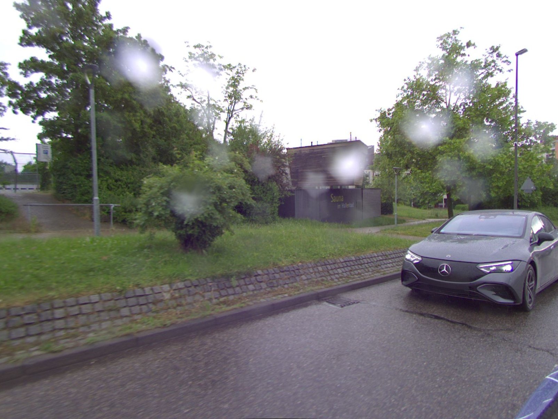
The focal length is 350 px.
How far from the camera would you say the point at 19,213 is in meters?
12.3

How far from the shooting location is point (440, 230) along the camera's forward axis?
6782mm

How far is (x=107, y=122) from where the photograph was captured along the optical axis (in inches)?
568

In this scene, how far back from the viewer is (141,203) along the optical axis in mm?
5711

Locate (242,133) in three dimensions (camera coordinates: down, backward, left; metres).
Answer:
(-5.02, -23.73, 2.49)

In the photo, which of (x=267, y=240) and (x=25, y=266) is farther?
(x=267, y=240)

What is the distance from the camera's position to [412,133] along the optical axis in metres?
28.9

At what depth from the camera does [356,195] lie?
35.7m

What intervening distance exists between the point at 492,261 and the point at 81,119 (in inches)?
604

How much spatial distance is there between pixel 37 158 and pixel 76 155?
815cm

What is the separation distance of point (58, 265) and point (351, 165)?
87.2ft

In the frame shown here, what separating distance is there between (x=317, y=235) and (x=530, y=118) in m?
24.5

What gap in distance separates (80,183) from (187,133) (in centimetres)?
750

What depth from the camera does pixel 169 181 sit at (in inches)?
239

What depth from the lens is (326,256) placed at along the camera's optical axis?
286 inches

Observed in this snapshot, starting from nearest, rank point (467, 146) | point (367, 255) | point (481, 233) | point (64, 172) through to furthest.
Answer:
point (481, 233), point (367, 255), point (64, 172), point (467, 146)

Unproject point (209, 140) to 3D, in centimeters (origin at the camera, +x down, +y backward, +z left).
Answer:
(-421, -2183, 441)

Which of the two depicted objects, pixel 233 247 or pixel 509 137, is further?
pixel 509 137

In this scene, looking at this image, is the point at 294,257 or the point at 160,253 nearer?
the point at 160,253

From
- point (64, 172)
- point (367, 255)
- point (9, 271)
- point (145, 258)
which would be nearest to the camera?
point (9, 271)

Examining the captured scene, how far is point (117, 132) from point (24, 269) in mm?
15481

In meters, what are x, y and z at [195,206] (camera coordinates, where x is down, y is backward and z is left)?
(-0.04, -5.86, 1.42)

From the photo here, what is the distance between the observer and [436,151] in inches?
1130
